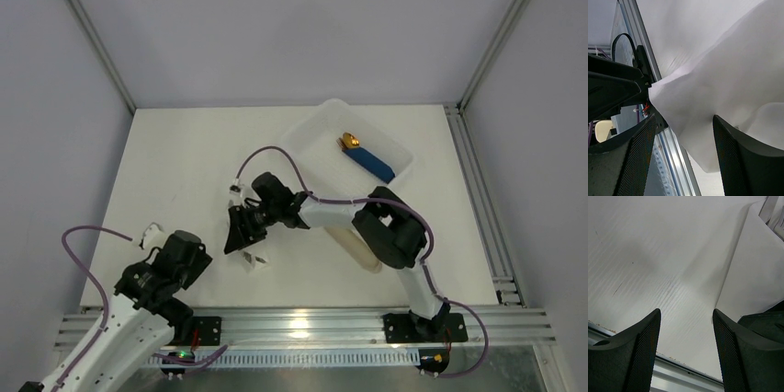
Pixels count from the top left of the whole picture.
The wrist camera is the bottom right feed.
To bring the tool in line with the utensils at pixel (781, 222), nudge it right.
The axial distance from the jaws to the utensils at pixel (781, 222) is 17.3 cm.
